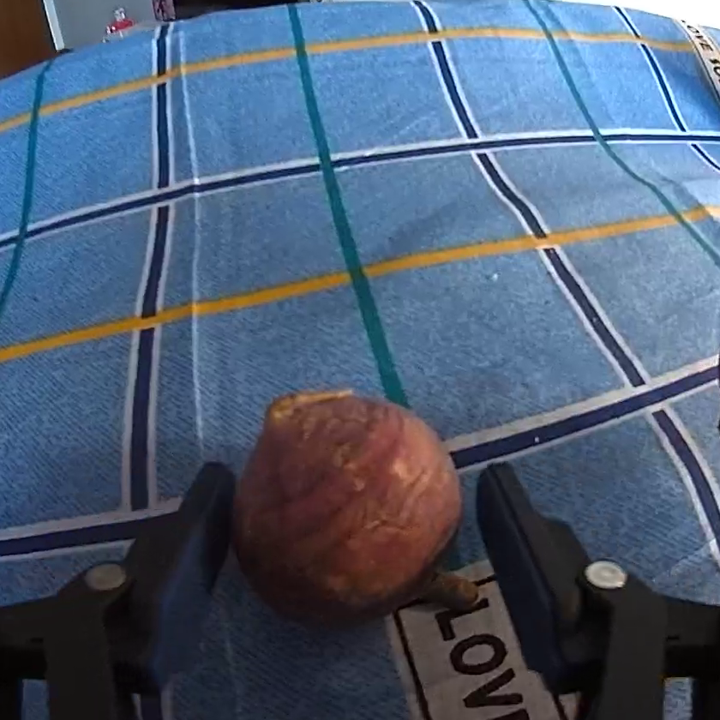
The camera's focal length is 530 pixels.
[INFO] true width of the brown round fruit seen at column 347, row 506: 44mm
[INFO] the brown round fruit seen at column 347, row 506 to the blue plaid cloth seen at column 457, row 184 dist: 180mm
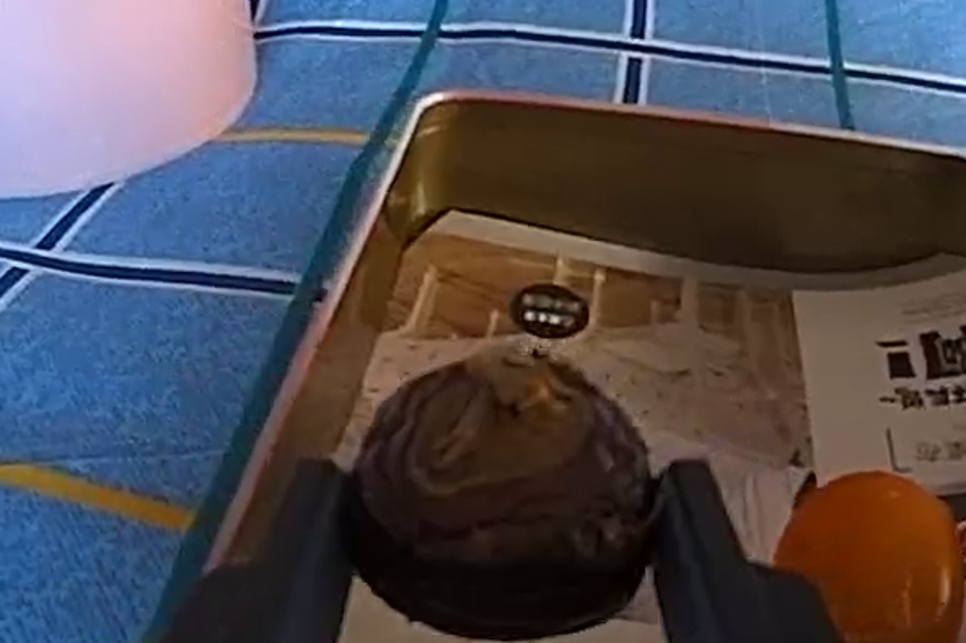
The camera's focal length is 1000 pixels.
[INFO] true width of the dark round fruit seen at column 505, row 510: 35mm
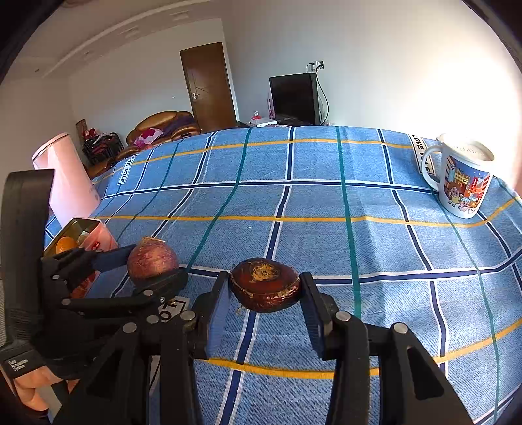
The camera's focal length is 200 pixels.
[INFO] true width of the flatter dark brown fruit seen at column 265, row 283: 38mm
